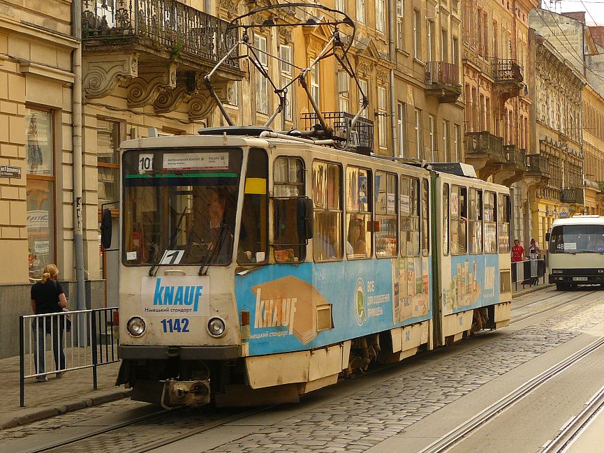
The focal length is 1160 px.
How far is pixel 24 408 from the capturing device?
1282 cm

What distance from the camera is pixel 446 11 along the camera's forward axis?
4767 cm

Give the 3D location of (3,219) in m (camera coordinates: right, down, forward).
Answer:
(-4.89, -0.11, 19.07)

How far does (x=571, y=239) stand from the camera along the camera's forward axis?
1631 inches

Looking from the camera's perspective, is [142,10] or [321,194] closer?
[321,194]

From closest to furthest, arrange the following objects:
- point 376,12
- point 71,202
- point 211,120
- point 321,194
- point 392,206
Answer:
point 321,194
point 392,206
point 71,202
point 211,120
point 376,12

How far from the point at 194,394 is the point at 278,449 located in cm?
203

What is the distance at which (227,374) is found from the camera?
1205cm

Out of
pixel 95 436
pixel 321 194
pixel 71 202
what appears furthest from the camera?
pixel 71 202

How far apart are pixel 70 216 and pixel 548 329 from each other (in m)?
9.90

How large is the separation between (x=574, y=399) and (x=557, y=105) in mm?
66052

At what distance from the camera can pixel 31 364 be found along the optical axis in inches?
562

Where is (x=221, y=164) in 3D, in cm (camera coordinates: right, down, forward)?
(-84, -65, 1210)

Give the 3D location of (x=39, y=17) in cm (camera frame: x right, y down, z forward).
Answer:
(-453, -361, 2011)

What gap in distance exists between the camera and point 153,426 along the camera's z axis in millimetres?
11683

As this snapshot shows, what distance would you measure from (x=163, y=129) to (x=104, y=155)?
2336mm

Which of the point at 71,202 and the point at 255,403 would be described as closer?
the point at 255,403

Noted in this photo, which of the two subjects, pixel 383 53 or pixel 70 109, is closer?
pixel 70 109

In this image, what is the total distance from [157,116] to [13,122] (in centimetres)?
499

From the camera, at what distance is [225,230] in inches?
472

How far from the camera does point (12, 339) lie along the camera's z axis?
18.9 m

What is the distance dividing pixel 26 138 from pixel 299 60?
42.2 feet

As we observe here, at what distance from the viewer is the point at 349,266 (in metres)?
14.0
